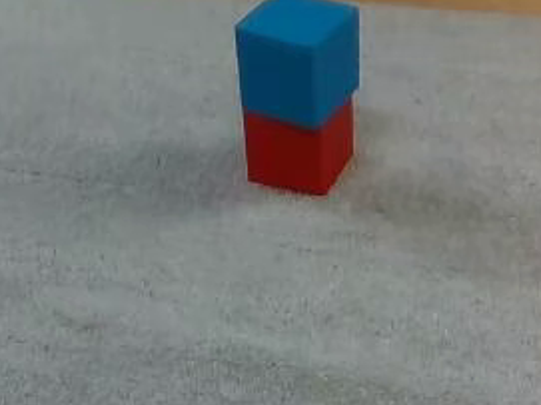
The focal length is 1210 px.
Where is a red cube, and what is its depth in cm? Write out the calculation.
Location: (290, 156)
Edge pixels: (246, 156), (351, 145)
Size in the image = sqrt((351 - 246)^2 + (156 - 145)^2) = 106 px
True size: about 5.0 cm
Distance = focal length * true size / size in the image = 1210 * 5.0 / 106 = 57.1 cm
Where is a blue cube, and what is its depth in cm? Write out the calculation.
Location: (298, 40)
Edge pixels: (238, 60), (358, 60)
Size in the image = 358 - 238 = 120 px
True size: about 5.4 cm
Distance = focal length * true size / size in the image = 1210 * 5.4 / 120 = 54.5 cm
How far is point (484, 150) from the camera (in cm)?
58.1
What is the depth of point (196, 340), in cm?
49.6
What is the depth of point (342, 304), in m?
0.506
